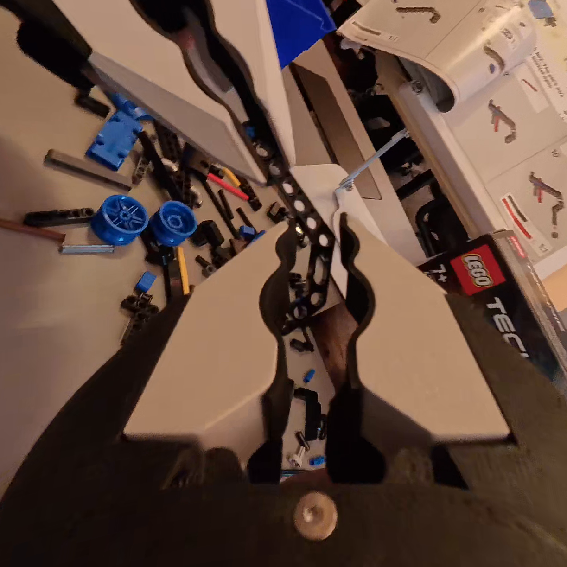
How far from the camera would you say the spot at column 451, row 69 is, in cm?
30.0

how far the spot at column 446, row 388 from the spot at column 181, row 88
Give it in cm.
11.5

Estimate depth: the spot at column 268, row 76. Give it in cm.
12.5

